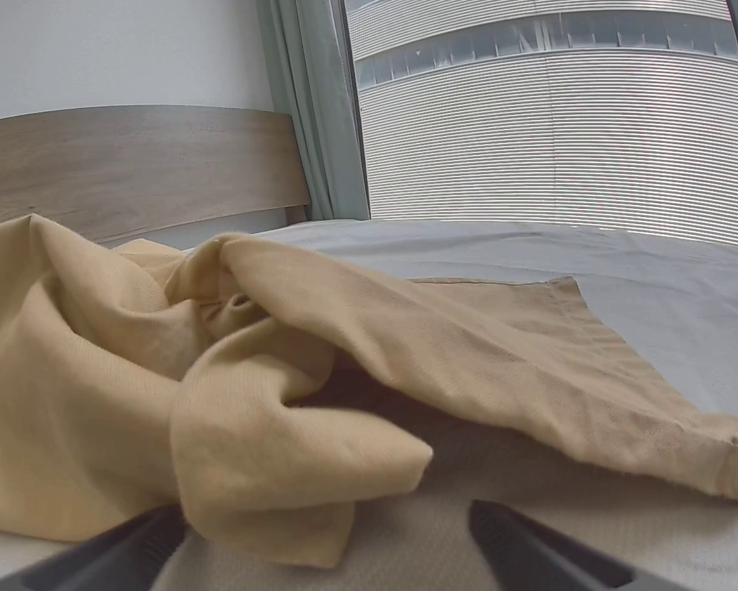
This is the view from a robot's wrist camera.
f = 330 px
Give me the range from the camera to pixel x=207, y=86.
Around 101.9 centimetres
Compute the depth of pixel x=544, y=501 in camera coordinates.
Around 8.3 centimetres
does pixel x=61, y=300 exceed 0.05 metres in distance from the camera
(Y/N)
Y
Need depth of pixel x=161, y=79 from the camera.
Around 87.2 centimetres
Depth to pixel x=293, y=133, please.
Around 128.7 centimetres
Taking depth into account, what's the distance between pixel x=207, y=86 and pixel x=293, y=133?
Around 38.9 centimetres
